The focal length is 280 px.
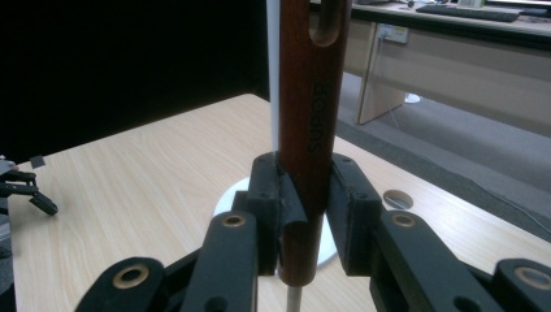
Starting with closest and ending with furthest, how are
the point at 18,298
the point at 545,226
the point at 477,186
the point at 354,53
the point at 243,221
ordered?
the point at 243,221 < the point at 18,298 < the point at 545,226 < the point at 477,186 < the point at 354,53

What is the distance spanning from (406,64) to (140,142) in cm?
158.0

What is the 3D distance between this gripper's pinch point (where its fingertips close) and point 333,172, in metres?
0.024

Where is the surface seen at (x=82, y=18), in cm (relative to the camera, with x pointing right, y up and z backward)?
(-68.5, 48.7, -99.7)

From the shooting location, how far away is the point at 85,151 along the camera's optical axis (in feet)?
1.984

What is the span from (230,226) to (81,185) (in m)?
0.566

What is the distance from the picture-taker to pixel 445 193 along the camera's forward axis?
0.496 metres

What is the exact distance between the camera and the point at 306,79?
75mm

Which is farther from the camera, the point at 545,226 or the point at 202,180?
the point at 545,226

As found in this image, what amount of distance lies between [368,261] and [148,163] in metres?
0.566

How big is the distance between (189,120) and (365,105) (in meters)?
1.574

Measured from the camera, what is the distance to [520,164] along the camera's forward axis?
1.700m

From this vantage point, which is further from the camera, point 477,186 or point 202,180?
point 477,186

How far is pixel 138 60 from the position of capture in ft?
3.907

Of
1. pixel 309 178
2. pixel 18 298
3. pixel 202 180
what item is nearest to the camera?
pixel 309 178

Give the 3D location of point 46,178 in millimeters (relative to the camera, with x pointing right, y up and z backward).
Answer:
(-434, -44, -531)

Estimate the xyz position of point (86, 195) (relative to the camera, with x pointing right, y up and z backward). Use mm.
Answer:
(-331, -70, -493)

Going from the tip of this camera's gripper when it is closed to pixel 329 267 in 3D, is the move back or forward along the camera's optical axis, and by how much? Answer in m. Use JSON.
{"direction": "forward", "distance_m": 0.262}

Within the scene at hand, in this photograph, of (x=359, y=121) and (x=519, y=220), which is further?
(x=359, y=121)

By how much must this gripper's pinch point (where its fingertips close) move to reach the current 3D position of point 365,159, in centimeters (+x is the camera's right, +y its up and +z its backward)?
(17.7, -0.1, -46.6)

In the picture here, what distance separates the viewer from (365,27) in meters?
1.749

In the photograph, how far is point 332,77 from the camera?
7.6 cm

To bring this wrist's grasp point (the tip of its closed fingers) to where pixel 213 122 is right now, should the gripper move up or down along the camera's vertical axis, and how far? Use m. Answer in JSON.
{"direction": "up", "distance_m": 0.089}

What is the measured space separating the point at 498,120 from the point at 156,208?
1673 mm

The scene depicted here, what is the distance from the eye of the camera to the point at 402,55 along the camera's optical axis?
166.1cm

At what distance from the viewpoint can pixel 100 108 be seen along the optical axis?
1164mm

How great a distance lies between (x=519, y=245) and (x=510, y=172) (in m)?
1.606
